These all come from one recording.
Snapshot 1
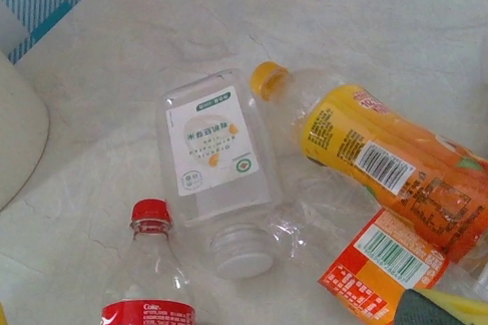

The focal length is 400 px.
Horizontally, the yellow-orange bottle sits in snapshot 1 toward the right.
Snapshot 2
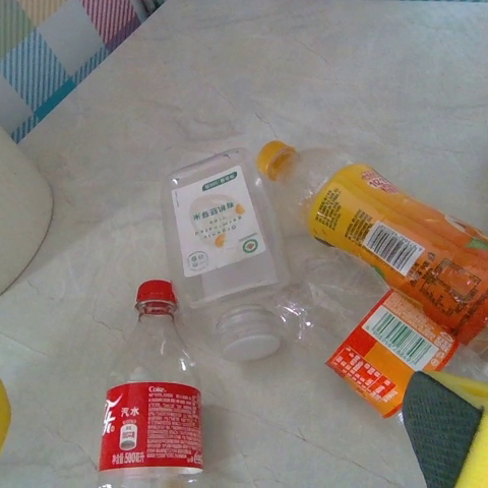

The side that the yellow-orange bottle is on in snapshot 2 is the right.
